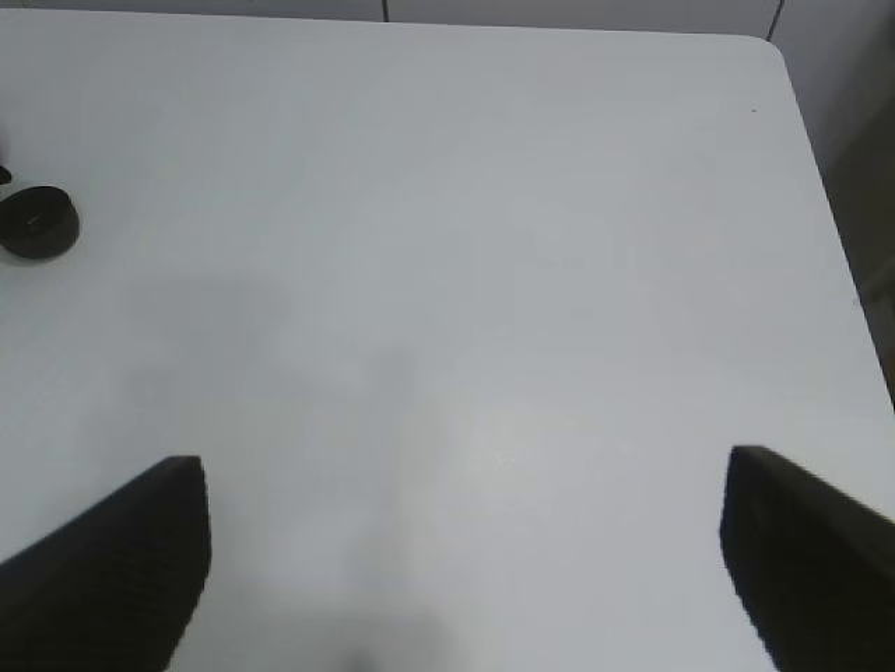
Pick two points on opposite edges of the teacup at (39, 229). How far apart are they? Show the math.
Real span: about 5.8 cm
Endpoints: (39, 186), (39, 261)
Span in pixels = 261 - 186 = 75 px
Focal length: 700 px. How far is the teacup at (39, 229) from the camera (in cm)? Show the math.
Distance = focal length * real span / span in pixels = 700 * 5.8 / 75 = 54.1 cm
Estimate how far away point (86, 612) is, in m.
0.084
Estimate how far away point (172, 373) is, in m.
0.454
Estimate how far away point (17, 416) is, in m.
0.429
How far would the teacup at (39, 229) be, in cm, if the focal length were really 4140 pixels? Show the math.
Distance = focal length * real span / span in pixels = 4140 * 5.8 / 75 = 320.2 cm
